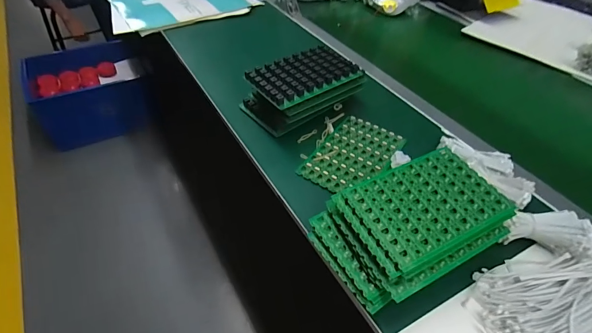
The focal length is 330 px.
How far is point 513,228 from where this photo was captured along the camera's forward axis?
448 mm

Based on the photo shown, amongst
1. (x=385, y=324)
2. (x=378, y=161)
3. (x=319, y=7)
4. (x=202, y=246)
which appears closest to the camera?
(x=385, y=324)

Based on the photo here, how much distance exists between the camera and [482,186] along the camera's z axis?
44.1cm

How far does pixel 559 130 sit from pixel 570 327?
719mm

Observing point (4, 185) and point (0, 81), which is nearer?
point (4, 185)

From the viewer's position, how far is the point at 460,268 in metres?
0.44

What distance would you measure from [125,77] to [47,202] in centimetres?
69.0

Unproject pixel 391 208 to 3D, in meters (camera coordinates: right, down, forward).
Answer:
(0.117, 0.052, 0.410)

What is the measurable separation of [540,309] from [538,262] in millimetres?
84

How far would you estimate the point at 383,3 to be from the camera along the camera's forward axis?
968 millimetres

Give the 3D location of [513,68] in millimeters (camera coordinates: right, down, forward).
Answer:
(587, -266, 905)

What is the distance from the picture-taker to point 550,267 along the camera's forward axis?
17.32 inches

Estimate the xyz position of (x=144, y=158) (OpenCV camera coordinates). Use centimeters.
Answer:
(-70.6, -3.6, 156.2)

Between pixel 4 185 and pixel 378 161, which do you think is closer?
pixel 378 161

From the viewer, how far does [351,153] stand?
0.58 m

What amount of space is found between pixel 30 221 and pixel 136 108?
62.6cm

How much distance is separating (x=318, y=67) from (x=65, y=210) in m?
1.32

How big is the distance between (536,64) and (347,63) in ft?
1.92

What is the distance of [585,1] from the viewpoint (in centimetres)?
170.7

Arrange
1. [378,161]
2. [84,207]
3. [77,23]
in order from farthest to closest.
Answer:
1. [77,23]
2. [84,207]
3. [378,161]

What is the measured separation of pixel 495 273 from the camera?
440 millimetres

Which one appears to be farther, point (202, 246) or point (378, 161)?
point (202, 246)

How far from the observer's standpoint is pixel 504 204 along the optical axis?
42.1cm
